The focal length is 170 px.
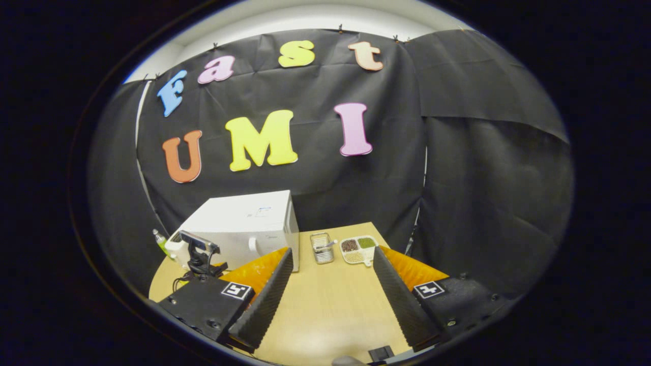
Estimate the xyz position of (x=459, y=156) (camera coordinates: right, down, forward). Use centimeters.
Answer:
(66.8, -17.7, 61.2)

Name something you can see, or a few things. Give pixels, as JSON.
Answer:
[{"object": "silver wire basket", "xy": [321, 248]}]

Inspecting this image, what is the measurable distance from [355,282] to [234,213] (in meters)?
0.525

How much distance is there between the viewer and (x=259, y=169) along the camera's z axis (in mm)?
786

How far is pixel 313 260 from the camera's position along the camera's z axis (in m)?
0.588

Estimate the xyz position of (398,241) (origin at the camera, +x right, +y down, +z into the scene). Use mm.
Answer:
(528, 460, 1076)

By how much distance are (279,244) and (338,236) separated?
0.347 metres

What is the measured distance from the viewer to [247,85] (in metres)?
0.631

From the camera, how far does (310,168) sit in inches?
32.66

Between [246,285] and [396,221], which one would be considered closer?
[246,285]

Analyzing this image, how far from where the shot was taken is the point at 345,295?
0.410 meters

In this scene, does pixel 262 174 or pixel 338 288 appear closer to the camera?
pixel 338 288

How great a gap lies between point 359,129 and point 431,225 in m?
0.810

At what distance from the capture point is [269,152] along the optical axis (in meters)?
0.784

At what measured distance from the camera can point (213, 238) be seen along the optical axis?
430 mm

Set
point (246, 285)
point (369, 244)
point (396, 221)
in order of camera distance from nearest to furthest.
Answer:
point (246, 285) < point (369, 244) < point (396, 221)

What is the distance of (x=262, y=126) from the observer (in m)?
0.733

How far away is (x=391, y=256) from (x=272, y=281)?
0.096 m
